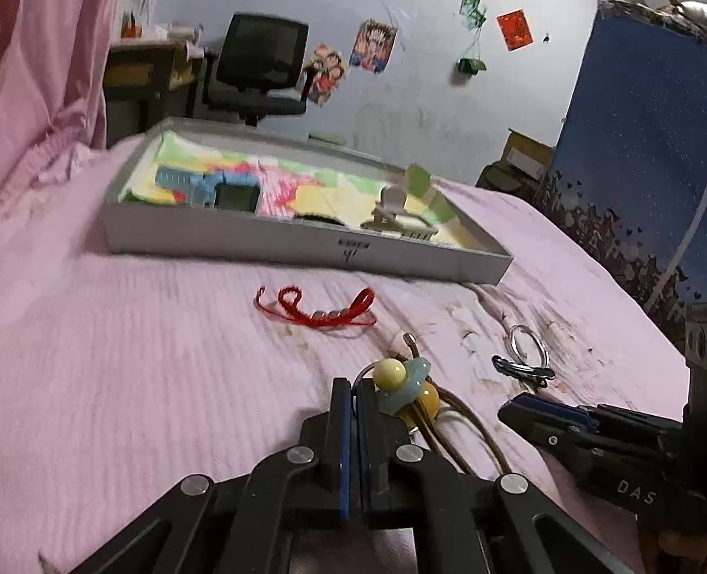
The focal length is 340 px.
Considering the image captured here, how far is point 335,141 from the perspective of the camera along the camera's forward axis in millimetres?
1952

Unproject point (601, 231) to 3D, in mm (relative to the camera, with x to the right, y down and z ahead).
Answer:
(995, -234, 1078)

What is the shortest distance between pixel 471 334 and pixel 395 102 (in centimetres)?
230.3

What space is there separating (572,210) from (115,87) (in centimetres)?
172.4

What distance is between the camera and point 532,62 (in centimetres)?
209.8

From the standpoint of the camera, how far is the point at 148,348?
4.72 inches

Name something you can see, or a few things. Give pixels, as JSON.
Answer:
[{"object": "beaded cord necklace", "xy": [401, 386]}]

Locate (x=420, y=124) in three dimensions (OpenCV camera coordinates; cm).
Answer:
(48.8, -120.3, 224.9)

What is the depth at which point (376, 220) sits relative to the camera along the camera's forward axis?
0.933ft

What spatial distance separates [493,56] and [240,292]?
2.824 meters

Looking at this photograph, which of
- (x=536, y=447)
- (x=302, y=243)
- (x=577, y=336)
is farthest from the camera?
(x=577, y=336)

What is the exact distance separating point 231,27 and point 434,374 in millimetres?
1998

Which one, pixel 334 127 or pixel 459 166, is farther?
pixel 459 166

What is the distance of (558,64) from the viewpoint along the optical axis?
7.047 ft

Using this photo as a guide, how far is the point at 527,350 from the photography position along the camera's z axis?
0.796 ft

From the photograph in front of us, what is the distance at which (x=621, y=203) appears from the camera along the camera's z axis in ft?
3.220

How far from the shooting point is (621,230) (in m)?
0.991

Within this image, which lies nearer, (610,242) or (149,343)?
(149,343)
